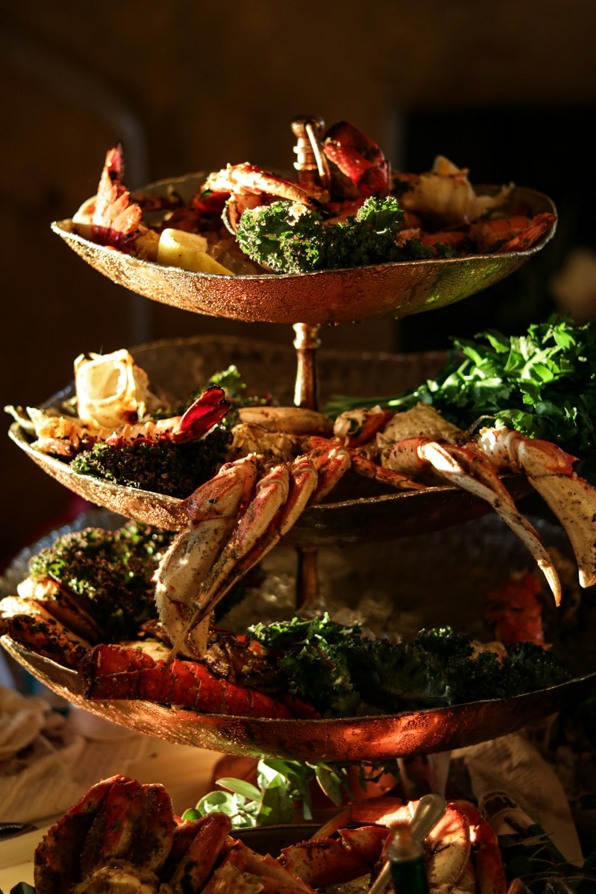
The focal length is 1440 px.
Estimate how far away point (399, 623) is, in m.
1.17
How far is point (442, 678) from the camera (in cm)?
95.4
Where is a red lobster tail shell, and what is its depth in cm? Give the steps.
Location: (170, 685)
Opposite edges: (80, 665), (304, 710)
Span in pixels = √((304 − 80)² + (710 − 665)²) = 228 px
True span ≈ 14.9 cm
Distance = focal length × true span ÷ span in pixels = 1440 × 14.9 ÷ 228 = 94.1 cm
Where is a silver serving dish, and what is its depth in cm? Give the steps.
Location: (309, 287)
Opposite edges: (91, 266), (545, 244)
Span in pixels = √((545 − 91)² + (266 − 244)²) = 455 px
True span ≈ 29.6 cm
Distance = focal length × true span ÷ span in pixels = 1440 × 29.6 ÷ 455 = 93.7 cm
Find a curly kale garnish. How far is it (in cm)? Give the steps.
Location: (397, 669)
Opposite edges: (271, 658), (565, 677)
Span in pixels = √((565 − 271)² + (677 − 658)²) = 295 px
True span ≈ 19.8 cm
Distance = focal length × true span ÷ span in pixels = 1440 × 19.8 ÷ 295 = 96.7 cm
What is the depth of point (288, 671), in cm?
97.8
